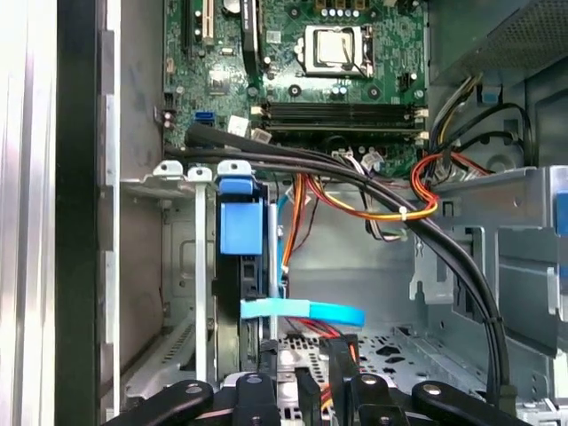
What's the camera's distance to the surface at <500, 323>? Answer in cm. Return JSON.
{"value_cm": 20.9}
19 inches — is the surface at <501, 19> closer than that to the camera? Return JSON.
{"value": true}
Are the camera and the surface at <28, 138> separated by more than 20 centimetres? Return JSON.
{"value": true}
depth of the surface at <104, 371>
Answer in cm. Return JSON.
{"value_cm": 16.6}
